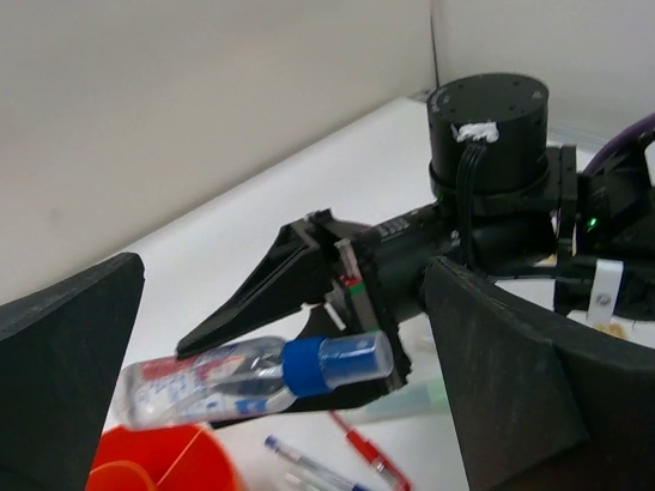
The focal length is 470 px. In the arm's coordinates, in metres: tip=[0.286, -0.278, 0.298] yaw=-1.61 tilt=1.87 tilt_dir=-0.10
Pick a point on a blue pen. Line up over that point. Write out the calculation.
Blue pen: at (283, 449)
Where the gripper would land: (315, 379)
Offset right in the picture: about -0.066 m
Offset up in the picture: about 0.099 m (as if seen from straight overhead; perspective puts the point's pixel below the landing spot)
Picture right, in the arm's axes = (cos(yaw), sin(yaw)) = (cos(-1.61), sin(-1.61)) = (-0.039, -0.999)
Picture up, in the arm's axes = (-sin(yaw), cos(yaw)) = (0.999, -0.039)
Move = offset right * picture right + offset up * picture up = -0.066 * (-0.039, -0.999) + 0.099 * (0.999, -0.039) = (0.101, 0.062) m
Target = tip + move = (0.286, -0.278) + (0.101, 0.062) = (0.387, -0.216) m
Length of the move = sqrt(0.101^2 + 0.062^2) = 0.119 m
Lined up already (within 0.02 m)? 0.119 >= 0.02, so no
